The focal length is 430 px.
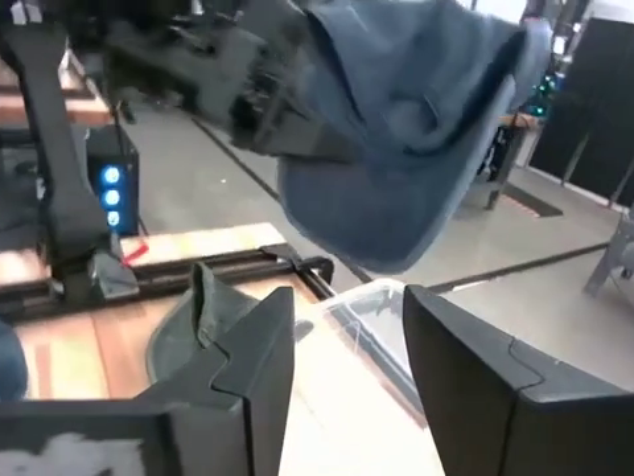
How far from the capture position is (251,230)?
0.90m

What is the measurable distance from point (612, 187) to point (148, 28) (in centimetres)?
516.1

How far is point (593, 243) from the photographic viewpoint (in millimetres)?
3639

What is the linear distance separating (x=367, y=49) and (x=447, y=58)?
5.5cm

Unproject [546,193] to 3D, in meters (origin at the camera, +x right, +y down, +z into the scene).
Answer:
(2.506, -0.484, 4.675)

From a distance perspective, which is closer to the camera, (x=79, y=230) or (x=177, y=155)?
(x=79, y=230)

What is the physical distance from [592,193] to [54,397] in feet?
17.09

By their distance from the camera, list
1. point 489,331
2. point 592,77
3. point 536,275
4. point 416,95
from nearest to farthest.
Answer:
point 489,331 < point 416,95 < point 536,275 < point 592,77

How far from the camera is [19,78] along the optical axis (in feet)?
1.66

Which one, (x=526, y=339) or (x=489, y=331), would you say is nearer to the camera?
(x=489, y=331)

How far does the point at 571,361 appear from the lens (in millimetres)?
2178

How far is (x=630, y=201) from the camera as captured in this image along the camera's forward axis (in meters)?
4.22

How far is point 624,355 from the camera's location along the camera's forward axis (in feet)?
7.60

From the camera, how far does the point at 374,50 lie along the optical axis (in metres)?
0.30

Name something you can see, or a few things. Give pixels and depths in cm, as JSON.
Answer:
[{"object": "blue hat", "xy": [410, 132], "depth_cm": 29.6}]

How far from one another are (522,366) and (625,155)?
520.3cm

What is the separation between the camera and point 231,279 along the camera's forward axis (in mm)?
731

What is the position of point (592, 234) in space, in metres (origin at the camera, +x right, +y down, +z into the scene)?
(2.459, -0.029, 3.810)
